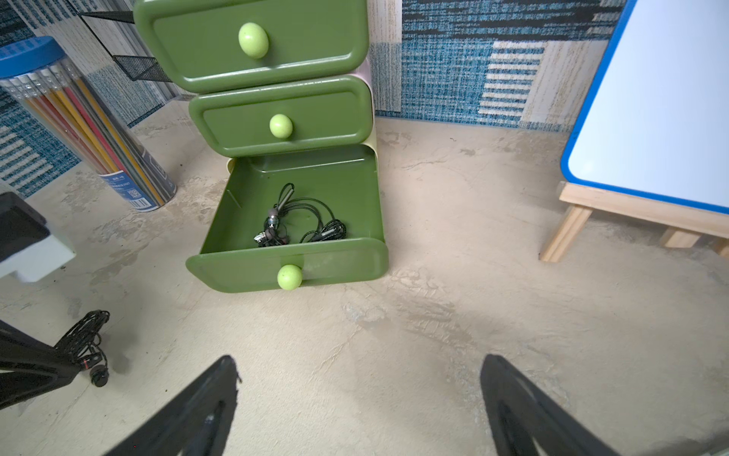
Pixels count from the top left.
required jaw opening for the round green knob at pixel <251, 35> = 1.0 in
3D distance between the bottom drawer at pixel <332, 174> and the round green knob at pixel <251, 35> = 8.0 in
closer: the round green knob at pixel <251, 35> or the bottom drawer at pixel <332, 174> = the round green knob
